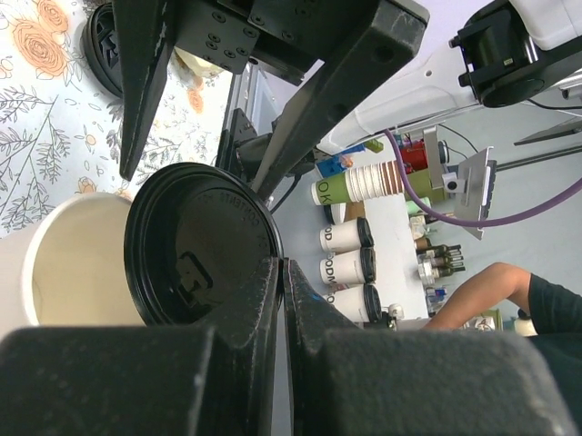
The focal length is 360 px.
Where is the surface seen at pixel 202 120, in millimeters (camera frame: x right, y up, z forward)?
(-113, 141, 496)

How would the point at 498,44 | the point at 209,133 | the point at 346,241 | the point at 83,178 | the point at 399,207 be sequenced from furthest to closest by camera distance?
the point at 399,207
the point at 346,241
the point at 209,133
the point at 498,44
the point at 83,178

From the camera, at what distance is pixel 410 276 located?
232.3cm

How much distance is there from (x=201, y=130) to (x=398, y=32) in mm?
399

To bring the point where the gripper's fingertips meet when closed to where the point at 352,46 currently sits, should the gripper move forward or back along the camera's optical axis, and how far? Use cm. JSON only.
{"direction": "back", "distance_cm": 1.9}

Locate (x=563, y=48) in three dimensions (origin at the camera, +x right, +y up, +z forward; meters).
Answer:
(0.251, 0.155, 0.317)

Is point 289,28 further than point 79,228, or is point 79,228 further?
point 79,228

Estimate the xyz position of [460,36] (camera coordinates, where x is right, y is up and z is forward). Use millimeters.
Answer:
(187, 195, 373)

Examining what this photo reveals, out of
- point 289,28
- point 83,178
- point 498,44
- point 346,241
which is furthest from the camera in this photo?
point 346,241

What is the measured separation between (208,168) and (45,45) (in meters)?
0.24

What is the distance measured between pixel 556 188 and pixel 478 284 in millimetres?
2165

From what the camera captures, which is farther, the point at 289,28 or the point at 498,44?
the point at 498,44

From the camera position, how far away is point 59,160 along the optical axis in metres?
0.28

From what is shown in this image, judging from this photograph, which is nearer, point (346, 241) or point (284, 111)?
point (284, 111)

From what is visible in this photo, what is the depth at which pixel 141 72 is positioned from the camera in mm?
148

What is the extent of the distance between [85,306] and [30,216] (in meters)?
0.09

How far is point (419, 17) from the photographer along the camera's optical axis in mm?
125

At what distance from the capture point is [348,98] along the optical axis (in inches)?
5.97

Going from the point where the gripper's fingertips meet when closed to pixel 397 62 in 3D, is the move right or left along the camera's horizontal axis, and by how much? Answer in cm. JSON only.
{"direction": "right", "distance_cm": 4.4}

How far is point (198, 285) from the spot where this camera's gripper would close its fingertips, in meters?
0.05

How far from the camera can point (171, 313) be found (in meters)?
0.18

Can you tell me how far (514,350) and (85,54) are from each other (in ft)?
1.26

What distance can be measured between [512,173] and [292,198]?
8.165 ft

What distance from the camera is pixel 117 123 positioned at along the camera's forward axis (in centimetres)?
34.4

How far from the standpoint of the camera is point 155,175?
6.54 inches

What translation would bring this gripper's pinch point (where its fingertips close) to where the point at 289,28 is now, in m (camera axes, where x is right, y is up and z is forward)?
(0.004, 0.100, 0.002)

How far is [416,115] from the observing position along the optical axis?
1.409ft
